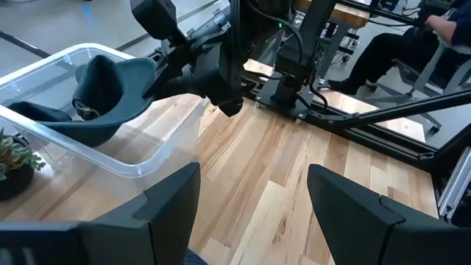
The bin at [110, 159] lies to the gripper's left.
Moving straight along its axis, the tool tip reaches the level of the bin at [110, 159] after 13.2 cm.
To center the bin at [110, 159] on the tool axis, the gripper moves 14.6 cm to the left and 5.6 cm down.
